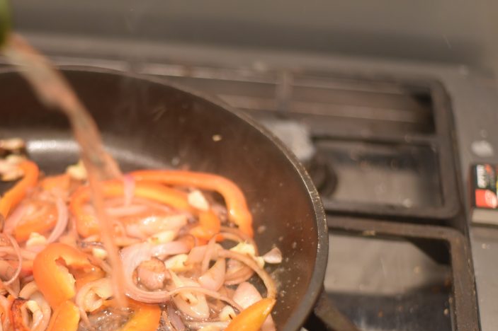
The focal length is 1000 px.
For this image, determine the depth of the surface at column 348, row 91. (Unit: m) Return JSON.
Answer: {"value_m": 0.588}
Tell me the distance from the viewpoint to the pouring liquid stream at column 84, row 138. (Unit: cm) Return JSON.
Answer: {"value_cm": 47.9}
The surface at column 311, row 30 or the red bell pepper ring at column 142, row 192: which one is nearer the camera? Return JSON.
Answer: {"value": "red bell pepper ring at column 142, row 192"}
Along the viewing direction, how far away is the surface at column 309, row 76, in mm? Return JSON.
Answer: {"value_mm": 582}
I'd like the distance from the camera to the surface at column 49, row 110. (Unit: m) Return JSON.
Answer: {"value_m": 0.547}
